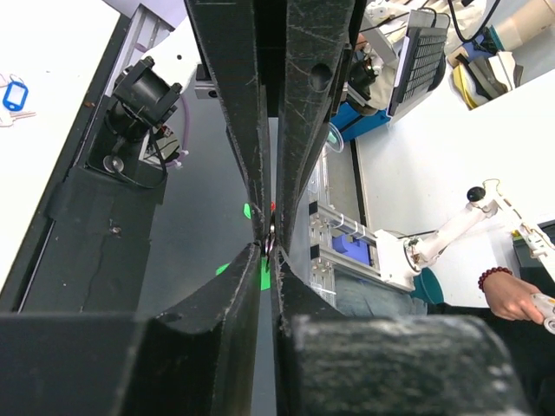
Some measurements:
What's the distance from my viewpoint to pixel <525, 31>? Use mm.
2278 millimeters

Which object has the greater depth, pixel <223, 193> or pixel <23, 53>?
Pixel <223, 193>

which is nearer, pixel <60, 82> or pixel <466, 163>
Pixel <60, 82>

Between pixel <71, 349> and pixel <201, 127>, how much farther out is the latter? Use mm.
655 millimeters

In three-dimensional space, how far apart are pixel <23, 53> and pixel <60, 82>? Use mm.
56 millimeters

